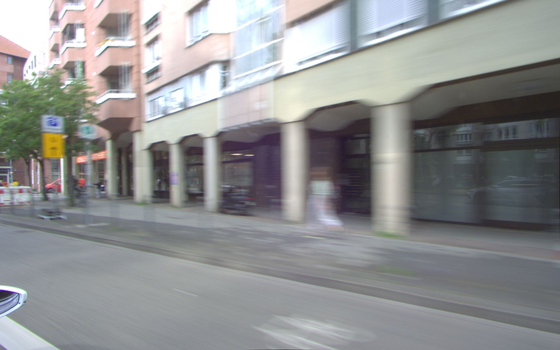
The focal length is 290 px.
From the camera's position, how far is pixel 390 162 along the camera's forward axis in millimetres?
7034

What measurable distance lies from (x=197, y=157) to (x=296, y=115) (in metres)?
11.8

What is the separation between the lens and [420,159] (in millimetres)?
9168

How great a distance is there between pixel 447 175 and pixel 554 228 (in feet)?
8.71

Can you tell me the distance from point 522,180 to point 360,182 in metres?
4.84

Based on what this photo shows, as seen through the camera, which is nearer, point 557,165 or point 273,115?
point 557,165

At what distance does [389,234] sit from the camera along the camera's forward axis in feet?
23.0

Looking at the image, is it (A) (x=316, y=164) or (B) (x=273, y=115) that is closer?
(B) (x=273, y=115)

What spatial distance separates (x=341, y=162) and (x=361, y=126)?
1.64 meters

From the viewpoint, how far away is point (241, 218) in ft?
34.5

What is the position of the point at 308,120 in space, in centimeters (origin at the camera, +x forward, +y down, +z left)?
(918, -184, -91)

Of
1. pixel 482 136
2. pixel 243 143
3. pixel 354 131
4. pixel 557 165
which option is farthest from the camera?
pixel 243 143

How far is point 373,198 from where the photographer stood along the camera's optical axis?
13287 mm

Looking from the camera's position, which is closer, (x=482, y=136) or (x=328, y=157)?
(x=482, y=136)

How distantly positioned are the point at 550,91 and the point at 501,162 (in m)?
1.88

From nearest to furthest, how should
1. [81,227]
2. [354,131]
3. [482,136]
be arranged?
[482,136]
[81,227]
[354,131]

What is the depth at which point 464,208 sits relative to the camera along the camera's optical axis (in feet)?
27.4

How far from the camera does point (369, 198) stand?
42.8 feet

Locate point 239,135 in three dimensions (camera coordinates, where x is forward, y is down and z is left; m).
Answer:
(12.78, -1.91, 1.82)

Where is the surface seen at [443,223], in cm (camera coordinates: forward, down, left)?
(872, 126, -496)

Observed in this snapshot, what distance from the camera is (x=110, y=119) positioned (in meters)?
17.3

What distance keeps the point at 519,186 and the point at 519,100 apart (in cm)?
218

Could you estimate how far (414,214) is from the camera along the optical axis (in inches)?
366
